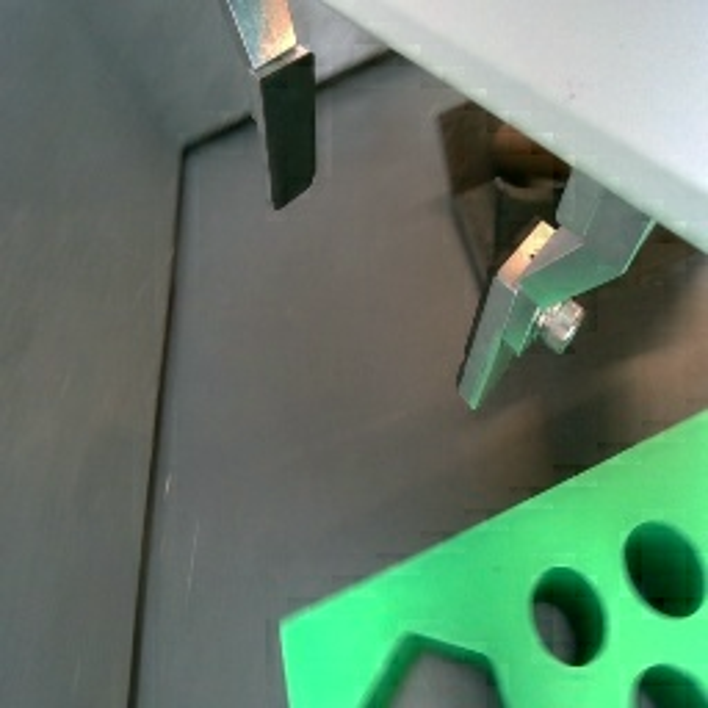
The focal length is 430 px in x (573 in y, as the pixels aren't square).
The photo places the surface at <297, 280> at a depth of 0.29 meters.
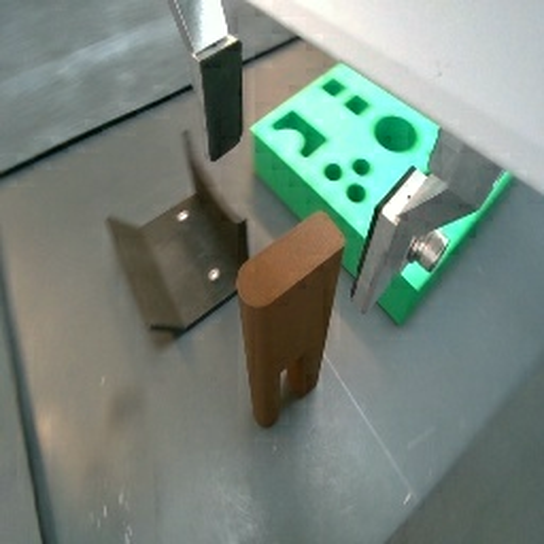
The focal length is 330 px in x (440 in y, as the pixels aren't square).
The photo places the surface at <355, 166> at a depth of 0.37 meters.
